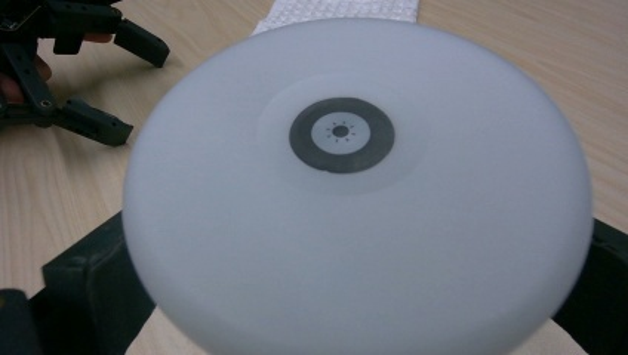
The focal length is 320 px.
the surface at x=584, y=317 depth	6.6 centimeters
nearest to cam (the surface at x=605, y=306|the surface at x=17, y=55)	The surface at x=605, y=306
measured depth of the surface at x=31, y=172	22.4 centimeters
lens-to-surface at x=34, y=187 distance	21.6 centimeters
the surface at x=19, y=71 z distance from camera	19.8 centimeters
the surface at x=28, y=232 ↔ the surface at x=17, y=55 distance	11.3 centimeters
